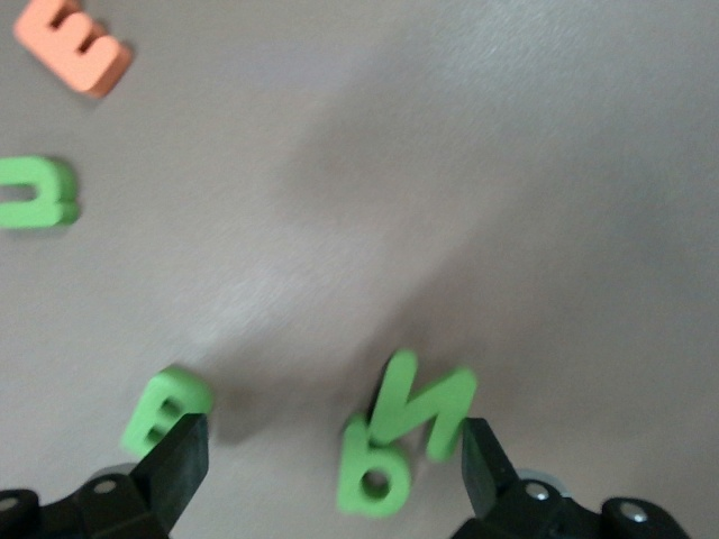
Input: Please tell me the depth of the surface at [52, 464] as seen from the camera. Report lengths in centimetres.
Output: about 16.2 cm
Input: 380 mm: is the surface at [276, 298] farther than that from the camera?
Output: no
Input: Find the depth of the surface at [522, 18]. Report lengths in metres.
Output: about 0.140 m
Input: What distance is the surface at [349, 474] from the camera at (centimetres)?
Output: about 14.8 cm
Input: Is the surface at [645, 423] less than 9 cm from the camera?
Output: no
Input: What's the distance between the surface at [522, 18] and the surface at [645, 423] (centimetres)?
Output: about 14.2 cm
